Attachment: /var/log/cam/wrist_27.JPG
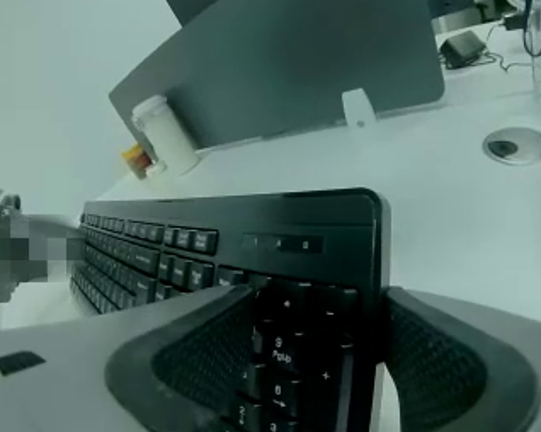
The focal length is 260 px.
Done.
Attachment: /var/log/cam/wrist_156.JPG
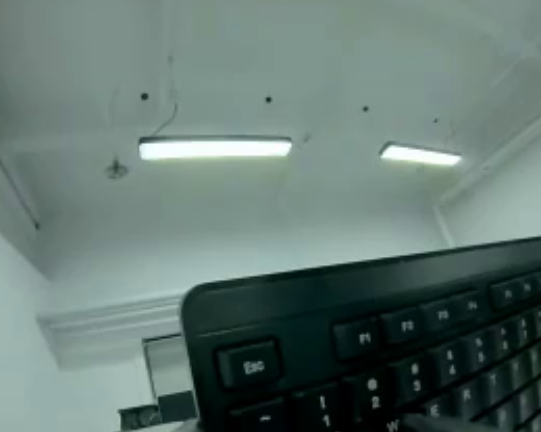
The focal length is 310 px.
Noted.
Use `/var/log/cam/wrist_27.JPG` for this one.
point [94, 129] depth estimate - 1112 millimeters
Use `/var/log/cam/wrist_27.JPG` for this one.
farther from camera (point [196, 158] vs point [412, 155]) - point [196, 158]
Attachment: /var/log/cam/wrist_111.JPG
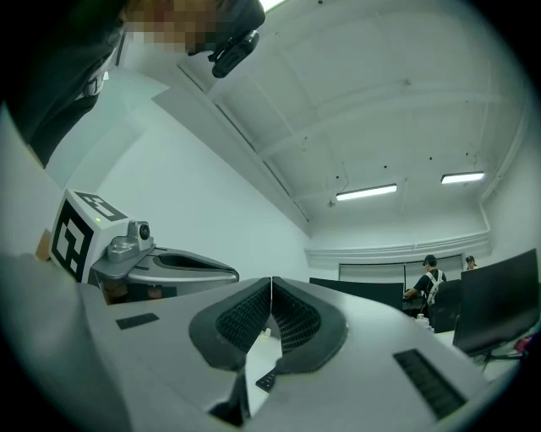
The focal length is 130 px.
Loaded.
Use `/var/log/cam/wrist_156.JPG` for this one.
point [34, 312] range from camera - 2245 millimeters
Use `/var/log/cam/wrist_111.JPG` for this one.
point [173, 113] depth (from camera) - 1396 millimeters
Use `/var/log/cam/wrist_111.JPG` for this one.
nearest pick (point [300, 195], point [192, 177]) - point [192, 177]
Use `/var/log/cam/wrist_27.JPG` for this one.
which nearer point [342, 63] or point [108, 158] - point [342, 63]
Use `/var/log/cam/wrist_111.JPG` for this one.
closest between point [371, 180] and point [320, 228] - point [371, 180]
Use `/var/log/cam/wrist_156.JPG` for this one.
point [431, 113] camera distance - 3293 millimeters
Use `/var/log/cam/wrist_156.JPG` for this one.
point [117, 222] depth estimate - 3248 millimeters
